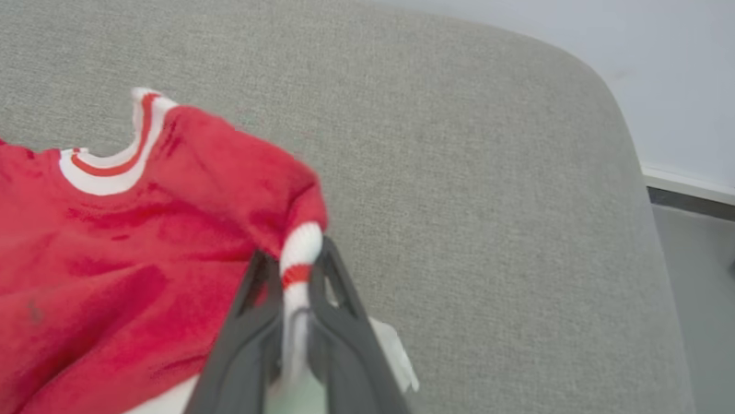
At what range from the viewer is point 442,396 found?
226 millimetres

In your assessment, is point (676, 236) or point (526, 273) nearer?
point (526, 273)

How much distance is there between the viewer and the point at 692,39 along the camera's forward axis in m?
0.556

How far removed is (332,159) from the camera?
27.4 cm

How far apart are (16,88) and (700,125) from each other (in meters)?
0.782

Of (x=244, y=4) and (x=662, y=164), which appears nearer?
(x=244, y=4)

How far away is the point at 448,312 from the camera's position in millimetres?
248

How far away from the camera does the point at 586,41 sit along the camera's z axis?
22.25 inches

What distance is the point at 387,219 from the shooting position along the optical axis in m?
0.265

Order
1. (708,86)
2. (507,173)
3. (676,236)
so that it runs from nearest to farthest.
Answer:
1. (507,173)
2. (708,86)
3. (676,236)

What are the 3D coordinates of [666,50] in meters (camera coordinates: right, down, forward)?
(0.340, -0.180, 0.571)

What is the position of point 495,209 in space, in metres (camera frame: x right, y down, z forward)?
(0.077, 0.002, 0.291)

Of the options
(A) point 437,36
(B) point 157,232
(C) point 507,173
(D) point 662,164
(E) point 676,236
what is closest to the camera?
(B) point 157,232

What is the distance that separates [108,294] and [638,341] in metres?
0.280

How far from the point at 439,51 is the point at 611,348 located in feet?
0.762

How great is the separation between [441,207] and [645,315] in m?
0.133

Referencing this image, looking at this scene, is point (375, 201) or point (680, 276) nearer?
point (375, 201)

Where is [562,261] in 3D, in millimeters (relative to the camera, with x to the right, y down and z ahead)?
(113, 32, 285)

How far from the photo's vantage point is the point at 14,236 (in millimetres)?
177

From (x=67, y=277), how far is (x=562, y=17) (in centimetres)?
55.8

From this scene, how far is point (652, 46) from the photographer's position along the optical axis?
0.567m

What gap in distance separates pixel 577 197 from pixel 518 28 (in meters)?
0.313

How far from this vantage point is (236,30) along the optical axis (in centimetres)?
31.4
